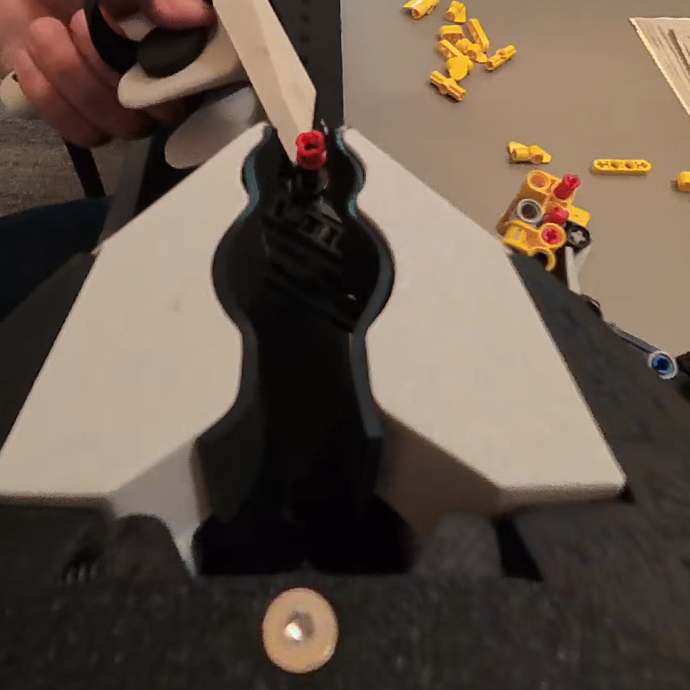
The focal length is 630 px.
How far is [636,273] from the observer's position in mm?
313

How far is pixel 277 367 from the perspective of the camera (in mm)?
251

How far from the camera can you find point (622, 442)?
74mm

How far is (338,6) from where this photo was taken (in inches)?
14.79

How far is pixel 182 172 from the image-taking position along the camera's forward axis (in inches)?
11.26

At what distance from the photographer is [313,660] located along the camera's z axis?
0.192 ft

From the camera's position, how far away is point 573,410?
7.7 centimetres

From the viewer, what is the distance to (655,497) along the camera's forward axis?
7.0 centimetres
